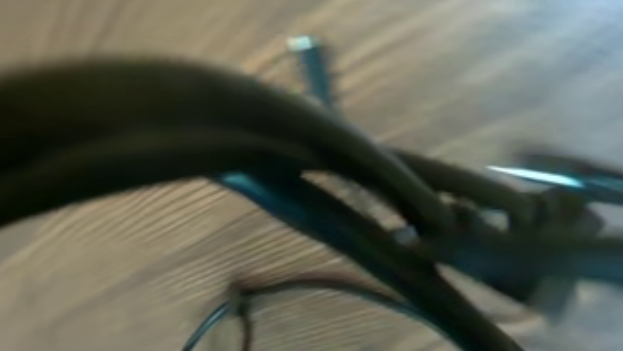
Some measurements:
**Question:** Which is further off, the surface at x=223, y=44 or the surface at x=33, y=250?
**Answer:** The surface at x=33, y=250.

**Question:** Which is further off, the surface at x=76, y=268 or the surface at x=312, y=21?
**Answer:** The surface at x=76, y=268.

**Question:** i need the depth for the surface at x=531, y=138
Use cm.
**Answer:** Around 25.7 cm.

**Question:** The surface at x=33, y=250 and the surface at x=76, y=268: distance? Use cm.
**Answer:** Around 6.1 cm.

